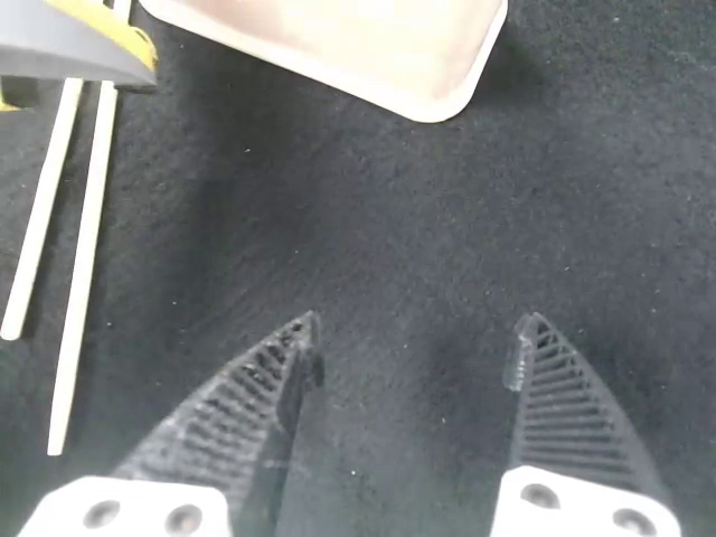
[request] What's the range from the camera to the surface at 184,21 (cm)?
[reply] 20.7 cm.
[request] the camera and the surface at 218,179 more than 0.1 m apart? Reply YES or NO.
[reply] YES.
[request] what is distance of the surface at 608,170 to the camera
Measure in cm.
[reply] 19.7 cm.
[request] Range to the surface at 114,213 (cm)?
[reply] 19.0 cm.
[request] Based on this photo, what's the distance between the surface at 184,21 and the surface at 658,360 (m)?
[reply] 0.224 m.
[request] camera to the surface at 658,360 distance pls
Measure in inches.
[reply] 7.1 in.
